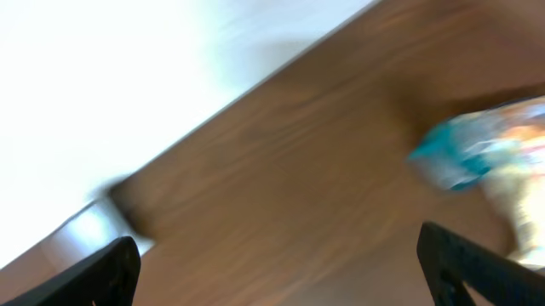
Report the depth value at point (265, 88). Round it.
Approx. 54 cm.
Is point (88, 153) farther from the camera than point (54, 57), or is it the other way around?
Point (88, 153).
How far away does point (383, 292) sit from the point where this was shot? Round it.
Approx. 38 cm.
